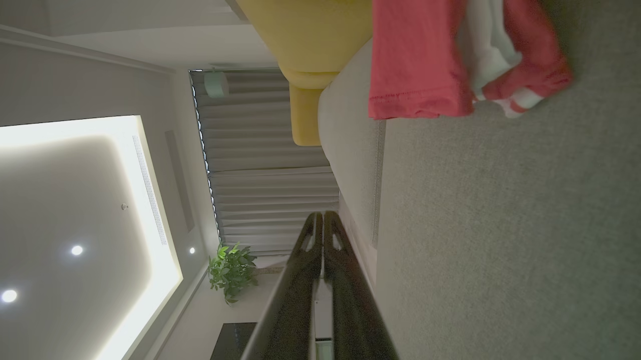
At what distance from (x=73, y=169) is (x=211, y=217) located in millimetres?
2076

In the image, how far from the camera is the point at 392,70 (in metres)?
0.187

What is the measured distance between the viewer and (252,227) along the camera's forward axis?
414.5 cm

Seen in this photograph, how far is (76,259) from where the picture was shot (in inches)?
81.44

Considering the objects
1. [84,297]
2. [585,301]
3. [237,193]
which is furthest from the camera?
[237,193]

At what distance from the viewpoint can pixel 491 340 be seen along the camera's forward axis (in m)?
0.153

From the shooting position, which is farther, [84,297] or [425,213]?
[84,297]

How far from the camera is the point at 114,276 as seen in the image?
8.172 ft

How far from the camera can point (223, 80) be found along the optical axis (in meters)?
2.939

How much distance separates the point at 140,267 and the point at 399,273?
349.1cm

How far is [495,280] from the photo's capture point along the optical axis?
0.149 metres

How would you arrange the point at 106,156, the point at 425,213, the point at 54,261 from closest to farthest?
the point at 425,213
the point at 54,261
the point at 106,156

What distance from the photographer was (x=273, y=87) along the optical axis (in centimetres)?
338.3

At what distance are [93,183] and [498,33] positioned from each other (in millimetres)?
3090

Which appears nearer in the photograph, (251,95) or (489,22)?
(489,22)

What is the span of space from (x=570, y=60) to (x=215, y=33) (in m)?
2.061

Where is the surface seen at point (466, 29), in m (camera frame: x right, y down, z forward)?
(0.073, -0.085, 0.120)

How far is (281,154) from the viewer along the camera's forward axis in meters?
3.721

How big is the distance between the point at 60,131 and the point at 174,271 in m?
2.175

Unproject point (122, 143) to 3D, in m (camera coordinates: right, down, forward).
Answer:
(-2.125, -0.607, 2.583)

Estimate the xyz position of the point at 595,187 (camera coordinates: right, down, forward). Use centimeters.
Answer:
(11.3, -0.5, 9.7)

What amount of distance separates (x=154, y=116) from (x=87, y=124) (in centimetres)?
96.2
